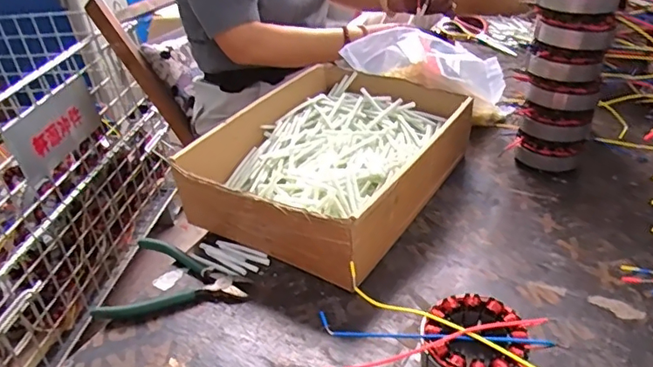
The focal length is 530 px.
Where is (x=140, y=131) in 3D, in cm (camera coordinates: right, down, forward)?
(-46.4, -12.9, 132.1)

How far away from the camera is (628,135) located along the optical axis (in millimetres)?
748

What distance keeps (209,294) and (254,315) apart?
0.172 ft

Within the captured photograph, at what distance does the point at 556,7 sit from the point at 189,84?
31.09 inches

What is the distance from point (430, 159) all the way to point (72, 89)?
780 mm

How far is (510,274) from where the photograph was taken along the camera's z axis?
0.541 m

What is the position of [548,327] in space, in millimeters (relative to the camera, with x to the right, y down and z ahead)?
(196, 127, 469)

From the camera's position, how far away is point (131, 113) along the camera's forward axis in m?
1.313

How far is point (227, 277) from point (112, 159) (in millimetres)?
785

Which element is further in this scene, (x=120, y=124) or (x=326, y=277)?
(x=120, y=124)

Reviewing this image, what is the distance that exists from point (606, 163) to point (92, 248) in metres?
1.010

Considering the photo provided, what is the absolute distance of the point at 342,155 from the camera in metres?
0.645

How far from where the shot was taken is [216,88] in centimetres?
103.9

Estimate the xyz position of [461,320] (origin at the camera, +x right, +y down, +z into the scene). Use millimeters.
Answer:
(116, 118, 456)

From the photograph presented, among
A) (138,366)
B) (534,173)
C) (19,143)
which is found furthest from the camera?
(19,143)

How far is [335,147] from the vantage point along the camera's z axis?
0.654 metres

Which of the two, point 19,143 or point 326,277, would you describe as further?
point 19,143

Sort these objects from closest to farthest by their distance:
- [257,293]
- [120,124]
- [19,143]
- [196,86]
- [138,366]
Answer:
[138,366] < [257,293] < [19,143] < [196,86] < [120,124]

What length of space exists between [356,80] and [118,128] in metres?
0.740

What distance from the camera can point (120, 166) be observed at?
4.053 feet

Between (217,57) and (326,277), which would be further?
(217,57)

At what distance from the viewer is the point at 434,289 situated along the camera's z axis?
0.529 meters

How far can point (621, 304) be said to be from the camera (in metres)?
0.498
